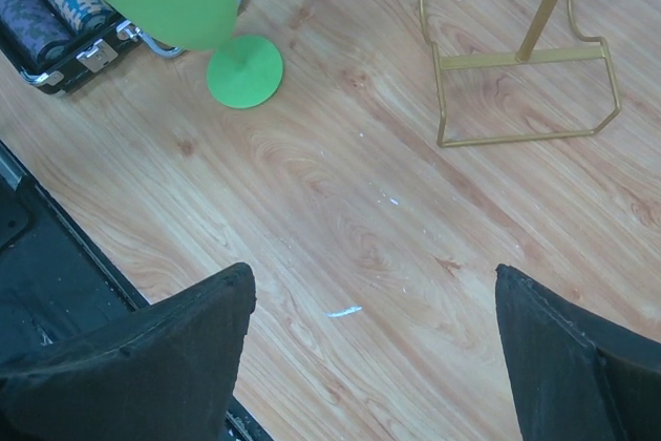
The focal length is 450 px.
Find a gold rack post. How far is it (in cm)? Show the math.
Pixel: (529, 55)
Opposite edges: (434, 59), (606, 45)
Size in the image = sqrt((606 - 434)^2 + (59 - 45)^2) = 173 px
Actual size ≈ 14.9 cm
Depth = focal length * actual size / size in the image = 450 * 14.9 / 173 = 38.8 cm
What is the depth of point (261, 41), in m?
0.430
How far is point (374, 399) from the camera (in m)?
0.369
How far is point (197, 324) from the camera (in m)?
0.107
